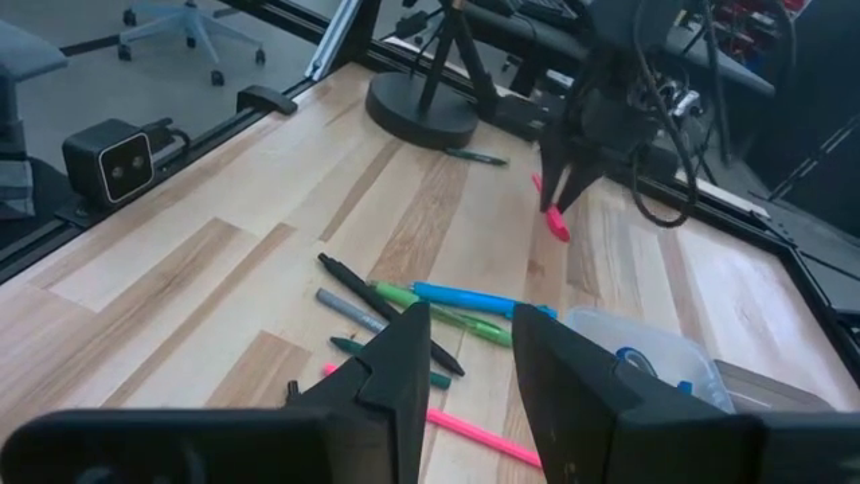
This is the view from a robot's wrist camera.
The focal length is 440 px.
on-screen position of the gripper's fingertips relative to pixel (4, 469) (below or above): above
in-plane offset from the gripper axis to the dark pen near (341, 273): 8.0 centimetres left, then 8.5 centimetres down
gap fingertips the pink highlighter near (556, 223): 42.1 centimetres
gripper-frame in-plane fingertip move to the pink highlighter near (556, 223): 13.4 centimetres right, then 9.8 centimetres down
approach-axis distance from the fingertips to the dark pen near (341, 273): 21.7 centimetres
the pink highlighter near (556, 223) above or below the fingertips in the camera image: above
